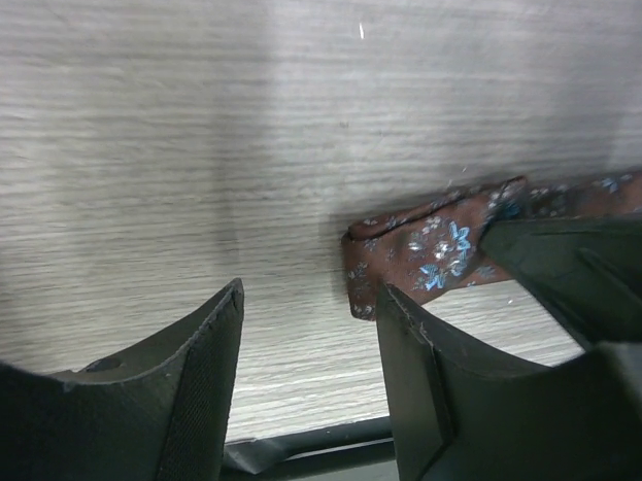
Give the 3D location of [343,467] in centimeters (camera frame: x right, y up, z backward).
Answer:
(1.2, -11.8, -20.9)

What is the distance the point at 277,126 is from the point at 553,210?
0.405 feet

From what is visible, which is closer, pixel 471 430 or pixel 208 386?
pixel 471 430

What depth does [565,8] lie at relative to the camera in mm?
160

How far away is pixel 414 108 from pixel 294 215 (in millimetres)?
63

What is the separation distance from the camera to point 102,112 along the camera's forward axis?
0.131 m

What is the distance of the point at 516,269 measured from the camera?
0.514 ft

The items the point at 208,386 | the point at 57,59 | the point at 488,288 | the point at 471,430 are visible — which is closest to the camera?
the point at 471,430

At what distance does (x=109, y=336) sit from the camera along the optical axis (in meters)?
0.155

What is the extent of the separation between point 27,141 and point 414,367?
0.135 m

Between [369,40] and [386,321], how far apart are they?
0.099 m

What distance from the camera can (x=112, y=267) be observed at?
0.483 feet

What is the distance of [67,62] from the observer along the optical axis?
0.124m

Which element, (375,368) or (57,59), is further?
(375,368)

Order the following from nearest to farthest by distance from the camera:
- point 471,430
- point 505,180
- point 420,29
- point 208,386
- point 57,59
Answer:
point 471,430
point 208,386
point 57,59
point 420,29
point 505,180

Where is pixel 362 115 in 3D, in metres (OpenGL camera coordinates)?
(0.016, 0.047, -0.153)

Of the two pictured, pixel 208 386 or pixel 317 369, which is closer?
pixel 208 386

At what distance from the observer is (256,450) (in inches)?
7.73

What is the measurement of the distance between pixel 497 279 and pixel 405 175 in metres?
0.062

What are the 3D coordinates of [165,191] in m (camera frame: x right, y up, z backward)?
(-0.055, 0.018, -0.144)

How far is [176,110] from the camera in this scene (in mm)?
136

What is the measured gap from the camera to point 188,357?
81 mm

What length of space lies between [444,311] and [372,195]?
71 millimetres
